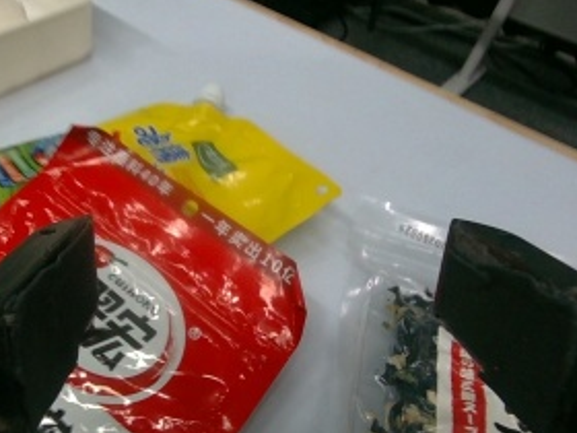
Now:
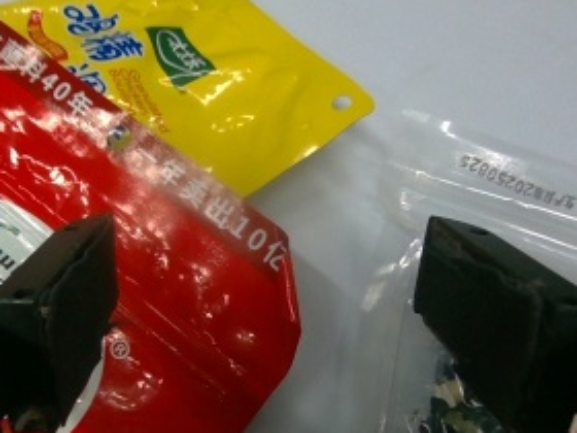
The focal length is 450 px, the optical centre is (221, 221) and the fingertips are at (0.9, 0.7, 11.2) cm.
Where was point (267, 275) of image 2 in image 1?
[284, 287]
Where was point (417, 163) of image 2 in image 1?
[371, 229]
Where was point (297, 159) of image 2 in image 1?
[295, 224]
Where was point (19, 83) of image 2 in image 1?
[127, 175]
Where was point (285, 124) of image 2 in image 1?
[286, 203]
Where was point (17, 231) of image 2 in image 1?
[125, 263]
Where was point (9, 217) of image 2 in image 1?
[119, 254]
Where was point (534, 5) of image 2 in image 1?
[442, 130]
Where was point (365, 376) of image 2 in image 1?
[345, 361]
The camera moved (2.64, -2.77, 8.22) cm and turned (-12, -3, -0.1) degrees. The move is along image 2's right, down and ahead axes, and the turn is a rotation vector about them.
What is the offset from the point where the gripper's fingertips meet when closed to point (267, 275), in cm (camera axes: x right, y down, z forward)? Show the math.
Same point in image 1: (284, 287)
Lens distortion: small
With the camera's turn undone = (284, 287) rotated by (12, 3, 0.1) degrees = (308, 193)
Parallax in y = 193 - 275 = -82 px
Pixels from centre = 193 - 221 = -28 px
Depth = (focal length · move down - pixels from centre · move ahead) / parallax = (450 · (-2.77) - (-28) · 8.22) / (-82) = (-1246.5 - (-230.16)) / (-82) = -1016.34 / (-82) = 12.4 cm
Right of the camera = (x - centre x) · depth / focal length = (267 - 221) · 12.4 / 450 = 1.3 cm
Down from the camera = (y - centre y) · depth / focal length = (275 - 221) · 12.4 / 450 = 1.5 cm
Offset = (right, down, depth) - fingertips = (1.3, 1.5, 12.4) - (0.9, 0.7, 11.2) = (0.4, 0.8, 1.2) cm
Between the fingers? maybe
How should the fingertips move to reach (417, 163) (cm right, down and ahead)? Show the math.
Same point in image 1: (371, 229)
Lens distortion: small
With the camera's turn undone = (371, 229) rotated by (12, 3, 0.1) degrees = (401, 133)
Parallax in y = 133 - 163 = -30 px
Pixels from centre = 133 - 221 = -88 px
Depth = (focal length · move down - pixels from centre · move ahead) / parallax = (450 · (-2.77) - (-88) · 8.22) / (-30) = (-1246.5 - (-723.36)) / (-30) = -523.14 / (-30) = 17.4 cm
Right of the camera = (x - centre x) · depth / focal length = (417 - 221) · 17.4 / 450 = 7.6 cm
Down from the camera = (y - centre y) · depth / focal length = (163 - 221) · 17.4 / 450 = -2.2 cm
Offset = (right, down, depth) - fingertips = (7.6, -2.2, 17.4) - (0.9, 0.7, 11.2) = (6.7, -2.9, 6.2) cm
Between the fingers? no
